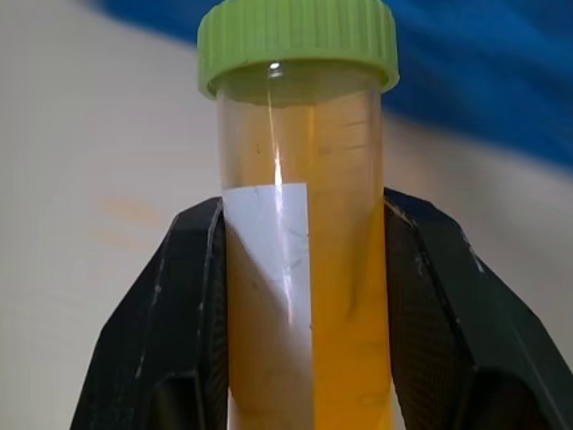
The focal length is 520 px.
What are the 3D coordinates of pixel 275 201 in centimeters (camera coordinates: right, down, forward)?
(-0.2, -0.2, 7.9)

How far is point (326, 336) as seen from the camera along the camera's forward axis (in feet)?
0.26

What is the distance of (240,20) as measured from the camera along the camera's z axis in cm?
7.8

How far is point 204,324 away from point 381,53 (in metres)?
0.05

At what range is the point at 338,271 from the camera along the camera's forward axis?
0.257 ft

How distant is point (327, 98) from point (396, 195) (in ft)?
0.08

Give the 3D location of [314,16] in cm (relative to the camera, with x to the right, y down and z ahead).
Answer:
(0.4, -3.0, 7.6)

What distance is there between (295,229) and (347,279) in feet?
0.04

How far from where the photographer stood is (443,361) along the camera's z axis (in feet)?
0.22

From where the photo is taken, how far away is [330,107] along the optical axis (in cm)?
8.0

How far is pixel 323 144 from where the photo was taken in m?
0.08

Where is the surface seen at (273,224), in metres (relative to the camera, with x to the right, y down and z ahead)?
(-0.002, 0.001, 0.078)

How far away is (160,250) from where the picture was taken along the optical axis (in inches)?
2.98

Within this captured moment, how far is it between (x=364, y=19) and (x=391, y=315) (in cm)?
4.6

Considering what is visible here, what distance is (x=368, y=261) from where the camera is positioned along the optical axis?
8.1cm

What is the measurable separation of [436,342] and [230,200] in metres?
0.04

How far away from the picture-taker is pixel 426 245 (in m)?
0.07
